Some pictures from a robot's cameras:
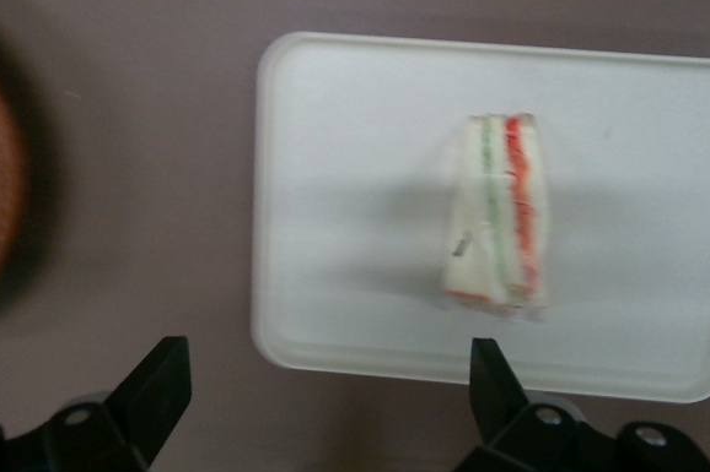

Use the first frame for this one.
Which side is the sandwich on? right
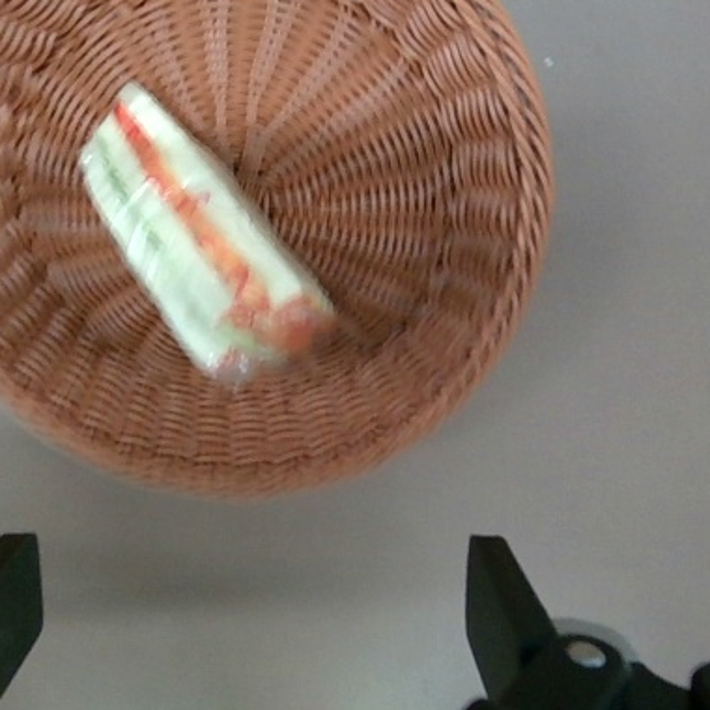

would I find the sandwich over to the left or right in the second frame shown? left
